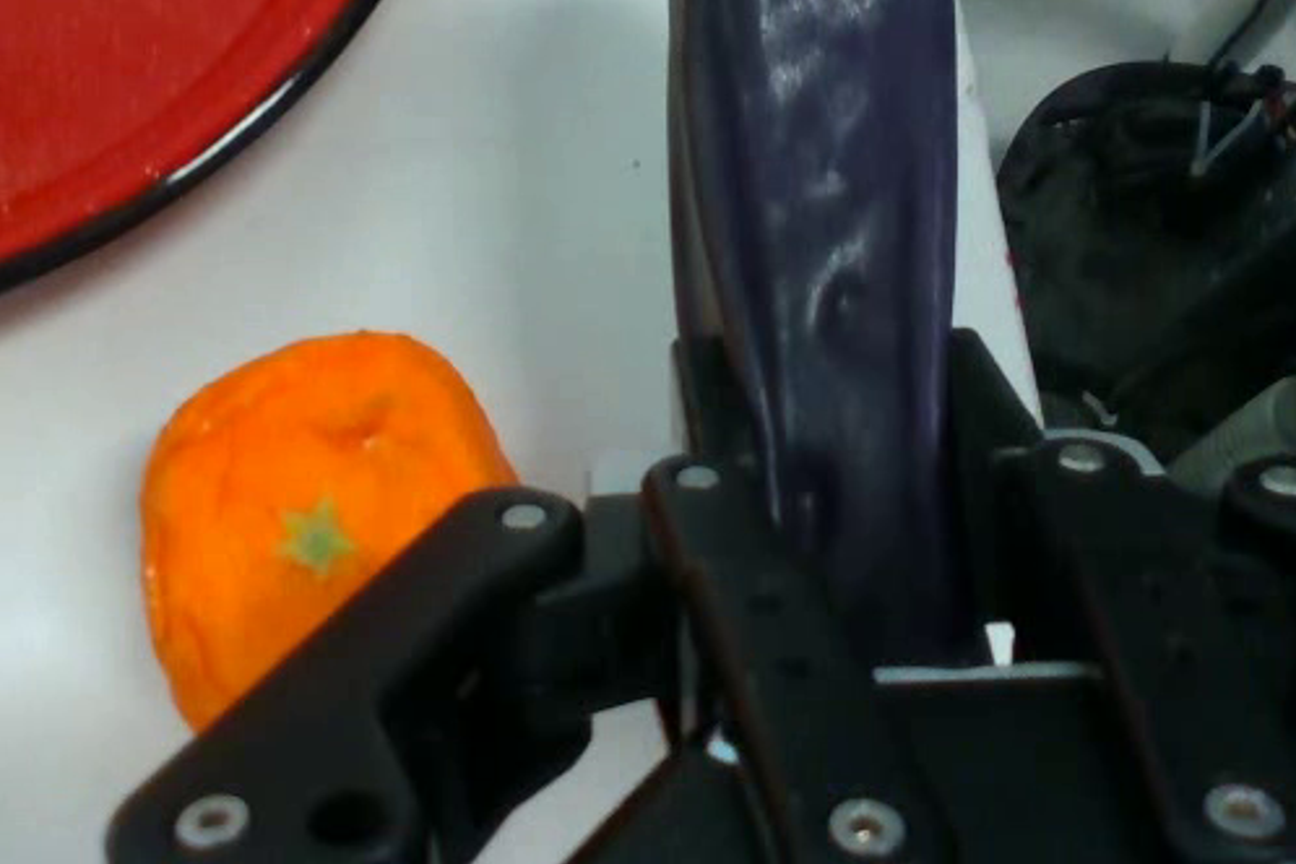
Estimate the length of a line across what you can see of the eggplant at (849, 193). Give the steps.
Real size ≈ 3.4 cm
Endpoints: (672, 193), (953, 193)
Size in the image = 953 - 672 = 281 px
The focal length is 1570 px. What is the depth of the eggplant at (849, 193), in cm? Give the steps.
Distance = focal length × real size / size in the image = 1570 × 3.4 / 281 = 19.0 cm
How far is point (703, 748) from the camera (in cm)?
11.2
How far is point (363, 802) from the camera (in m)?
0.107
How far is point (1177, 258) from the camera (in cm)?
72.7
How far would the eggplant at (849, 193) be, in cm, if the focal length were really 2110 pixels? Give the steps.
Distance = focal length × real size / size in the image = 2110 × 3.4 / 281 = 25.5 cm
